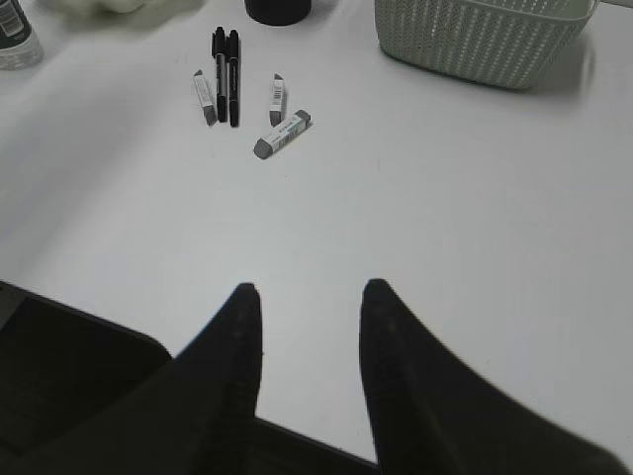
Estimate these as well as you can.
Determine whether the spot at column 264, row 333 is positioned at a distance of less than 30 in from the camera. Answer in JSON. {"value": true}
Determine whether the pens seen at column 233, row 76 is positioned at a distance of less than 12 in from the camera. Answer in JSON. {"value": false}
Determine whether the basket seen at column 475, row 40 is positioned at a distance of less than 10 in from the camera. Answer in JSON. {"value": false}
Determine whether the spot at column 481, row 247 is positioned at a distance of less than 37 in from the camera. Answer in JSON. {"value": true}
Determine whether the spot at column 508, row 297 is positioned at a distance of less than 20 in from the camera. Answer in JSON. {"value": true}
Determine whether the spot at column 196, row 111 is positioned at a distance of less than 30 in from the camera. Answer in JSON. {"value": true}
